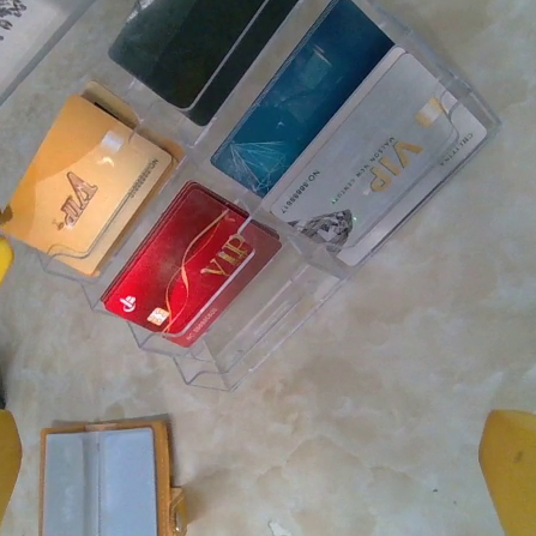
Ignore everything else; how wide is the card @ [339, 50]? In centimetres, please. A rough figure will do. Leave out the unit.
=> 3
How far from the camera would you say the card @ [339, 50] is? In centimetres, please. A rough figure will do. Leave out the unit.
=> 19
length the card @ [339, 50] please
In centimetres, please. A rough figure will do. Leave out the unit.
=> 8
